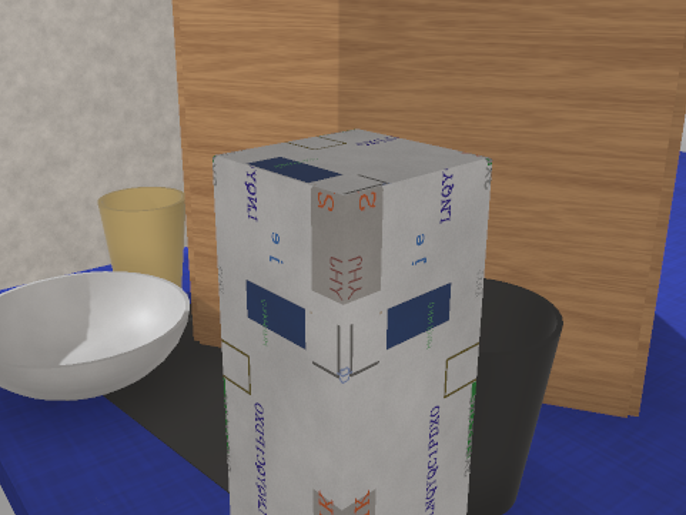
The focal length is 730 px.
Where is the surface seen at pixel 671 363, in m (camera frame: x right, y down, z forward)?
(0.234, 0.075, 0.530)

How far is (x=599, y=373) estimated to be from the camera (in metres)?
0.459

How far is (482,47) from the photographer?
0.412 meters

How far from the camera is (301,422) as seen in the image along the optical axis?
0.261 metres

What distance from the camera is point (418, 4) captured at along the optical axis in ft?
1.360

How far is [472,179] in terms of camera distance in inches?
10.07

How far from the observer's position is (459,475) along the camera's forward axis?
1.000 ft

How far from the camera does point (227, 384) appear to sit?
11.56 inches

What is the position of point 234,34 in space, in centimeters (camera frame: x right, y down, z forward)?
(-6.8, -14.0, 45.5)

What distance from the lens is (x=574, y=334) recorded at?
1.494 ft

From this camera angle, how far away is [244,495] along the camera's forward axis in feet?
1.002
